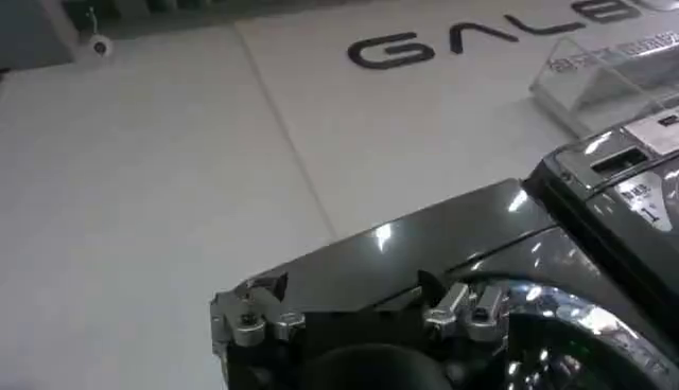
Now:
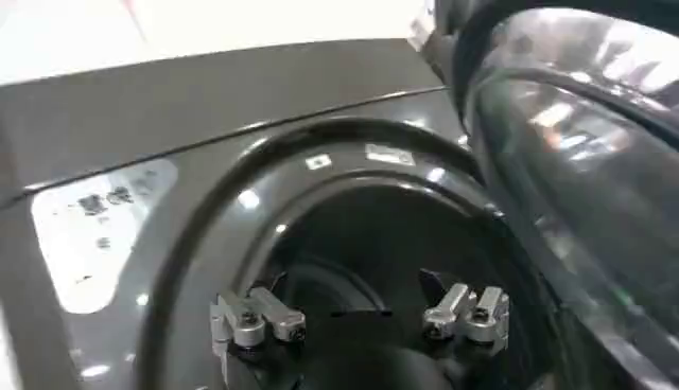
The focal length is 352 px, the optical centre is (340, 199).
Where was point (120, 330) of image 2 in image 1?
out of view
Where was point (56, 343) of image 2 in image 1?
out of view
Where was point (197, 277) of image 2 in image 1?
out of view
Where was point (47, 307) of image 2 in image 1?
out of view
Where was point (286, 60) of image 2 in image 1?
[416, 228]
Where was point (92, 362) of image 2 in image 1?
out of view
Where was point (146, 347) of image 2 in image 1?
out of view
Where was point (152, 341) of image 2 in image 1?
out of view
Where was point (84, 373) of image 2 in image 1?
out of view
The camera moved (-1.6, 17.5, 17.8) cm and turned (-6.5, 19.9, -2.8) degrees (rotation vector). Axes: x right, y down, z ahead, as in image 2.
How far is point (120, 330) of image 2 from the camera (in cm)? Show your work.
In image 1: out of view, so can't triangulate
Estimated depth ≈ 29.4 cm
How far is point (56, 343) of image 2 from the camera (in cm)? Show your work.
In image 1: out of view, so can't triangulate
Estimated depth ≈ 27.8 cm
